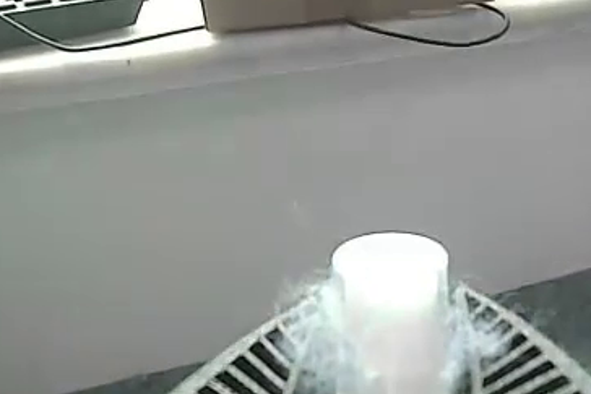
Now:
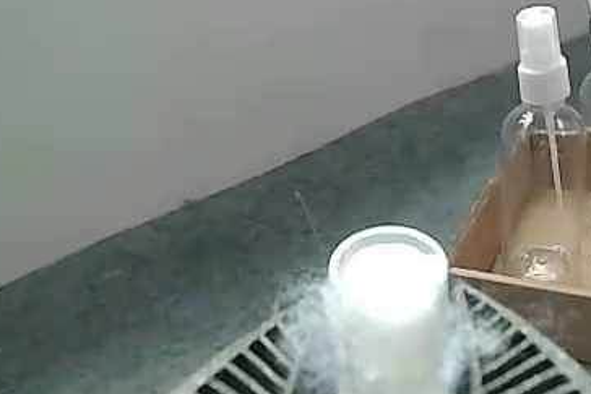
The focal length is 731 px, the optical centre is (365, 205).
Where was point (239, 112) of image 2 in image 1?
[484, 247]
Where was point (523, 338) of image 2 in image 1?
on the gripper
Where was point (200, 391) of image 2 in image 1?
on the gripper
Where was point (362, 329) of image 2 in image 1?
moved
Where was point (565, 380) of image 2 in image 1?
on the gripper
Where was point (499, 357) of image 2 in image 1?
on the gripper
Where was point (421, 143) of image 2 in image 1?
out of view
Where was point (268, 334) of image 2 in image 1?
on the gripper
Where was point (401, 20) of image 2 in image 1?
out of view
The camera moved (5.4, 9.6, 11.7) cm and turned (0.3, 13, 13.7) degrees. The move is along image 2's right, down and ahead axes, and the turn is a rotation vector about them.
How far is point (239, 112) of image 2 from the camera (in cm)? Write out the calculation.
Same point in image 1: (484, 247)
Lens distortion: small
With the camera's turn undone = (484, 247) rotated by (-0.3, -13, -13.7) degrees = (326, 241)
Disparity in y = 241 − 112 = 129 px
Pixels from centre = 241 − 205 = 36 px
Depth = (focal length × move down − pixels from centre × move ahead) ÷ disparity = (731 × 9.6 − 36 × 11.7) ÷ 129 = (7017.6 − 421.2) ÷ 129 = 6596.4 ÷ 129 = 51.1 cm
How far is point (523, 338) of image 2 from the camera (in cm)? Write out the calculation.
Same point in image 1: it moves with the camera, so can't triangulate
Estimated depth ≈ 11.5 cm
